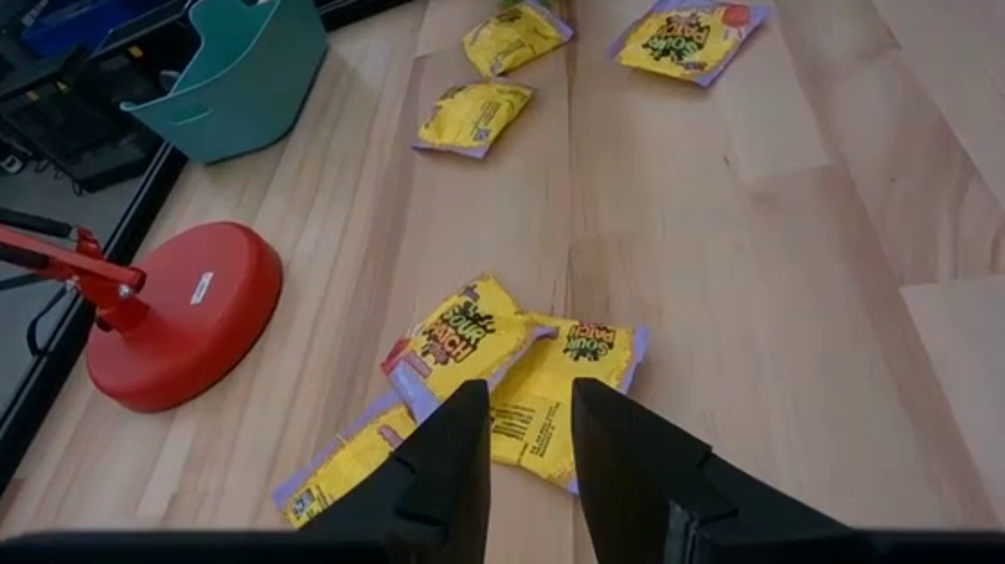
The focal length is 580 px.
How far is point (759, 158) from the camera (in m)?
0.308
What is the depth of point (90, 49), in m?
2.414
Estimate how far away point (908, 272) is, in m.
0.243
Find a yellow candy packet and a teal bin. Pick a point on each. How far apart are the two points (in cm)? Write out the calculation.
Yellow candy packet: at (524, 31), depth ≈ 45.8 cm
Teal bin: at (227, 110), depth ≈ 49.1 cm
Offset in the image plane ≈ 25.3 cm
Depth offset = 49.1 − 45.8 = 3.3 cm
Straight-line distance = √(offset in the image plane² + depth offset²) = √(25.3² + 3.3²) = 25.5 cm
